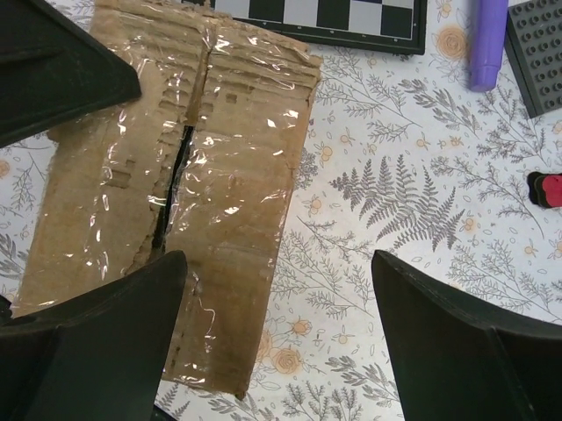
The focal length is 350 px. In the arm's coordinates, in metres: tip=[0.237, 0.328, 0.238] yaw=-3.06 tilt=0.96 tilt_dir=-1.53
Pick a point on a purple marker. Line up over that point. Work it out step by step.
Purple marker: pixel (486, 53)
Where the gripper would land: (277, 258)
Gap right in the image: about 0.237 m
Gap up in the image: about 0.214 m
Image right, in the arm's axes = (cos(yaw), sin(yaw)) = (cos(-3.06), sin(-3.06)) = (-0.997, -0.082)
Image up, in the arm's axes = (-sin(yaw), cos(yaw)) = (0.082, -0.997)
Move = gap right * image right + gap up * image up = 0.237 * (-0.997, -0.082) + 0.214 * (0.082, -0.997) = (-0.219, -0.233) m
New position = tip + move = (0.237, 0.328) + (-0.219, -0.233) = (0.018, 0.095) m
Distance to move = sqrt((-0.219)^2 + (-0.233)^2) = 0.320 m
Lined up already (within 0.02 m)? 0.320 >= 0.02, so no
